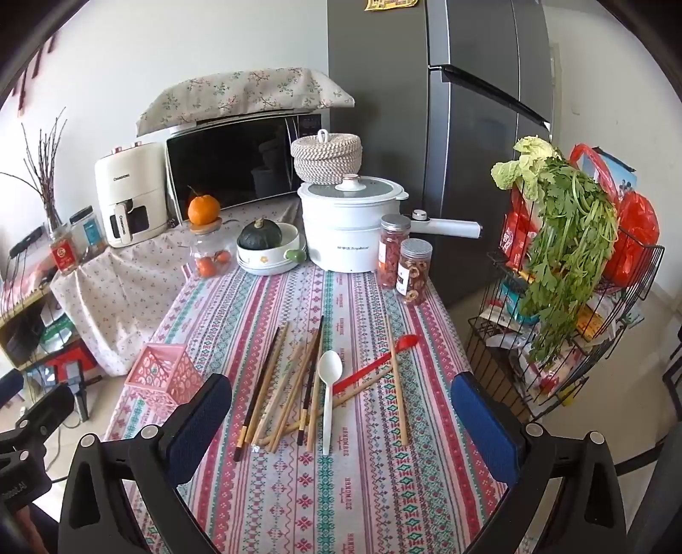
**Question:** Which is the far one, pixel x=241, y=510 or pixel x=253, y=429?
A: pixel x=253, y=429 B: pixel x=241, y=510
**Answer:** A

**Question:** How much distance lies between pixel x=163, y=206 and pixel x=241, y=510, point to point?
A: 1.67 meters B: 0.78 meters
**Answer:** B

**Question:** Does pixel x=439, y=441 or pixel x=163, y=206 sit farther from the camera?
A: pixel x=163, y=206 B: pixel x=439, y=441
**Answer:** A

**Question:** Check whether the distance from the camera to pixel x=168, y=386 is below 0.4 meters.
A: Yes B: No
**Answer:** A

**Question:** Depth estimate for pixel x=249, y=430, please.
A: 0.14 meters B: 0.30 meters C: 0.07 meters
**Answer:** B

